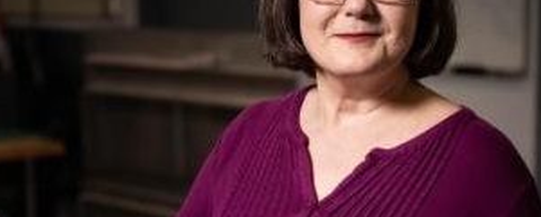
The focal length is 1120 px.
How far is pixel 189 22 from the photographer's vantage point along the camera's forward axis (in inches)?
191

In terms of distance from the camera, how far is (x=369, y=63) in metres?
1.17

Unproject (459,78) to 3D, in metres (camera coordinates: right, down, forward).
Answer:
(0.62, -0.10, 3.68)

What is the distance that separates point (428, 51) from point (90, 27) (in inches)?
162

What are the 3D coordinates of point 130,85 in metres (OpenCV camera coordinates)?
(-0.56, -0.09, 4.48)

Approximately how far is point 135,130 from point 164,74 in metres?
0.28

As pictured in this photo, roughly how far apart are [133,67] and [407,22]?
3349mm

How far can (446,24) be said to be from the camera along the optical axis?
1.21 meters

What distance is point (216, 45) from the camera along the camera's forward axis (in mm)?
4207

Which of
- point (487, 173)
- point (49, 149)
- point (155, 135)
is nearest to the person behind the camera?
point (487, 173)

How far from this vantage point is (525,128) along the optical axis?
3462 millimetres

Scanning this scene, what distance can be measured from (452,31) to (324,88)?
0.52 feet

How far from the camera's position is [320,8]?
1.19 m

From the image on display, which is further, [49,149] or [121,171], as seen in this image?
[121,171]

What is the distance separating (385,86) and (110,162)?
3.48 meters

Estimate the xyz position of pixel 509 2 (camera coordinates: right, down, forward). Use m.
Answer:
(0.73, -0.33, 3.46)

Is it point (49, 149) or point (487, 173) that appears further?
point (49, 149)

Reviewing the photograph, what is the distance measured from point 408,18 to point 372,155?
0.49 ft

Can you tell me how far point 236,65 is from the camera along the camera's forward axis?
409cm

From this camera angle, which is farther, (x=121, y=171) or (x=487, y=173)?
(x=121, y=171)

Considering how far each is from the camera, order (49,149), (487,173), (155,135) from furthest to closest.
1. (155,135)
2. (49,149)
3. (487,173)

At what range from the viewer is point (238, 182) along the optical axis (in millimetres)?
1292

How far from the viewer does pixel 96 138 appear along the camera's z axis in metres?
4.63
